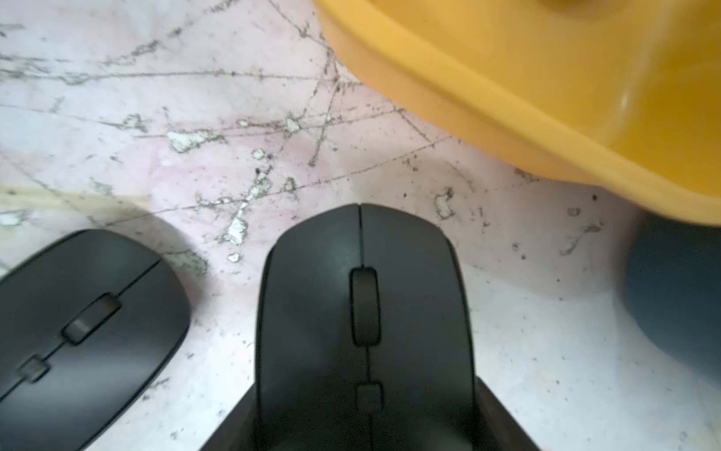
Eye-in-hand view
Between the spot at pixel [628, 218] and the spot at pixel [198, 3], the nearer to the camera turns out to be the spot at pixel [198, 3].
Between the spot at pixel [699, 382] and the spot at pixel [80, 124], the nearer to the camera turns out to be the spot at pixel [80, 124].
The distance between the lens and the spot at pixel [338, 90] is 12.0 cm.
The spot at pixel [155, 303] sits 10.6 cm from the camera.
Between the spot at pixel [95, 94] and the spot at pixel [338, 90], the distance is 9.1 cm.
